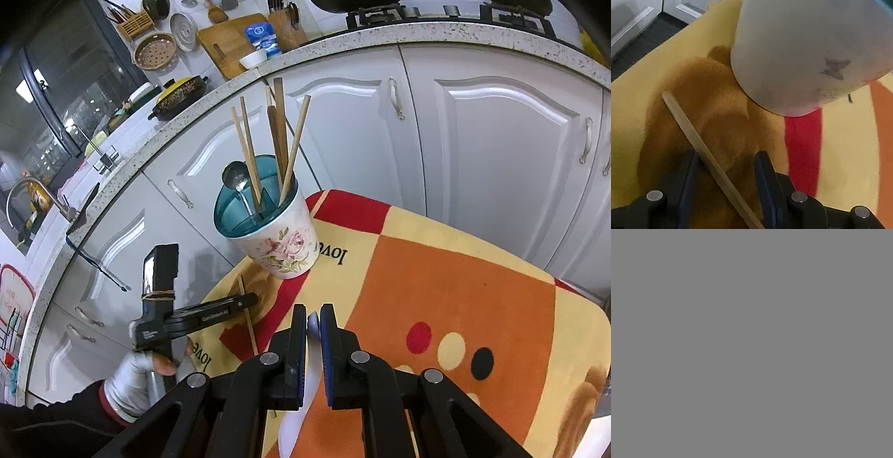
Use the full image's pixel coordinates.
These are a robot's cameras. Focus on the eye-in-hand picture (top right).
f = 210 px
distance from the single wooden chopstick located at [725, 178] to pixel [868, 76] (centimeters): 9.9
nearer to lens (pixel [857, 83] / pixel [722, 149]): pixel [857, 83]
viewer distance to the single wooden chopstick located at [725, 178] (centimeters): 12.5
